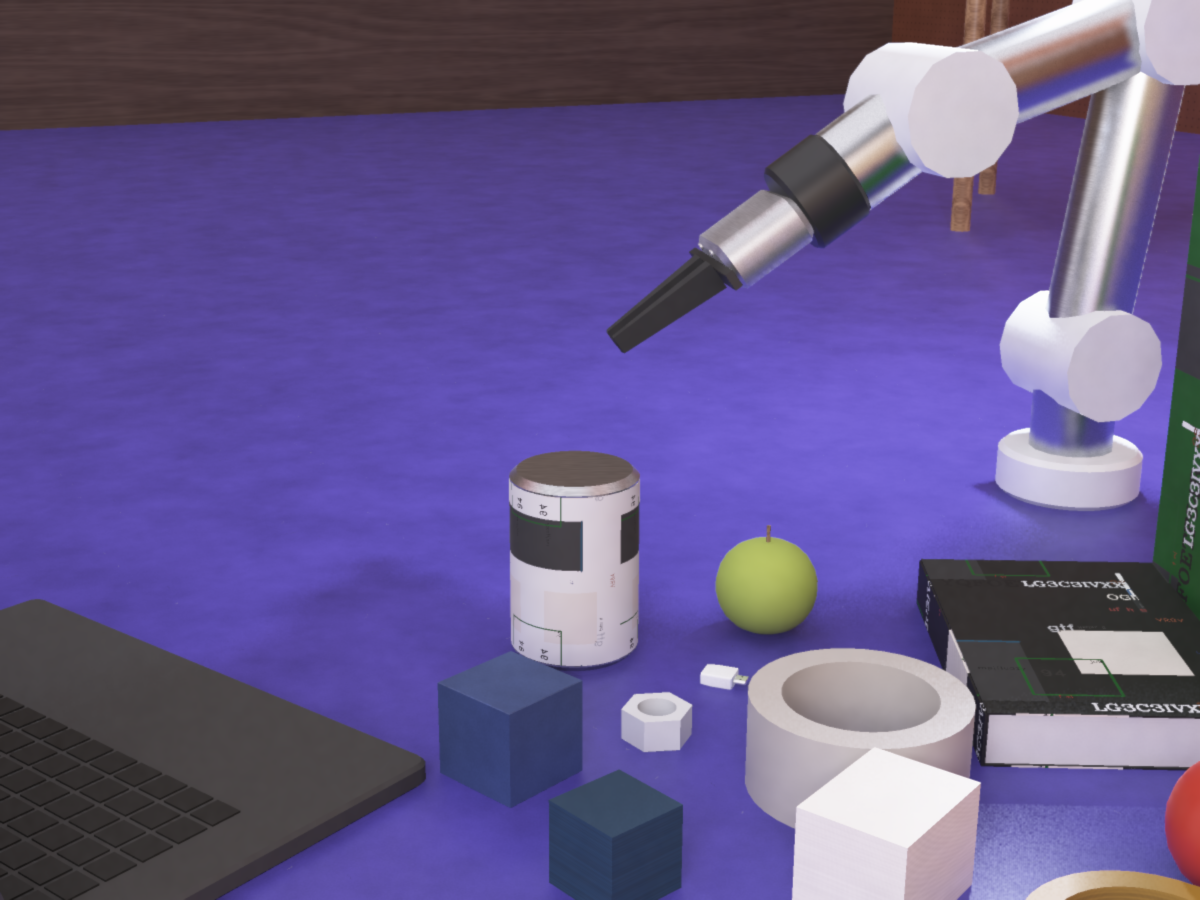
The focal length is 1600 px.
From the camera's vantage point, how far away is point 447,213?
2440 mm

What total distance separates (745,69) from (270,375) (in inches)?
117.17

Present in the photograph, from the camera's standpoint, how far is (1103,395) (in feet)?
3.763

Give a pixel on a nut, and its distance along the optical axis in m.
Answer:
(656, 722), 0.812 m

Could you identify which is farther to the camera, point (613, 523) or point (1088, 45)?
point (1088, 45)

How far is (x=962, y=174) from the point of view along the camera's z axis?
102.2 centimetres

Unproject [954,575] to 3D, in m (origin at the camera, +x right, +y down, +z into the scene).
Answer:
(0.214, 0.076, 0.968)

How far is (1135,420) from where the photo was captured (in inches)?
54.78

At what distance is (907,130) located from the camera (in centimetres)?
100.3

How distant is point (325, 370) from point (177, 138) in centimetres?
200.2

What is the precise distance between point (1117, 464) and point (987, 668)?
37.6 cm

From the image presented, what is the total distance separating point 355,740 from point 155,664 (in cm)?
15.1

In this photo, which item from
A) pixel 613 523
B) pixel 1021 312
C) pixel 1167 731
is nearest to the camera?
pixel 1167 731

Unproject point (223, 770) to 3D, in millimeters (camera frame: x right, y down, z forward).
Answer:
(-181, 154, 772)

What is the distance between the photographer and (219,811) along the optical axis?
28.89 inches

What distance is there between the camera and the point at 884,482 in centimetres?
122.8

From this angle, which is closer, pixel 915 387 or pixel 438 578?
pixel 438 578

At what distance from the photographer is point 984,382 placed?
151.0cm

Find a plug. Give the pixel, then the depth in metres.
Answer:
(722, 677), 0.884 metres
